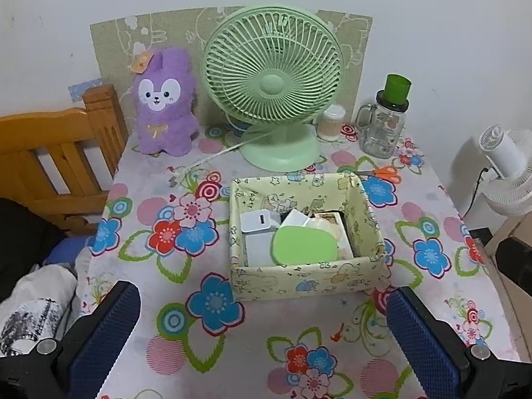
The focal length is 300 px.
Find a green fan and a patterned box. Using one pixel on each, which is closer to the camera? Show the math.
Green fan: pixel (273, 70), depth ≈ 38.7 cm
Patterned box: pixel (305, 192), depth ≈ 45.6 cm
Comparison: 38.7 < 45.6
Closer to the camera: green fan
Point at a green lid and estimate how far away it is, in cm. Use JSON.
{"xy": [396, 87], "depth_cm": 51.1}
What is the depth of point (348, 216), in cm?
46.5
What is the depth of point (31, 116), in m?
0.54
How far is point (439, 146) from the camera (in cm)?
81.7
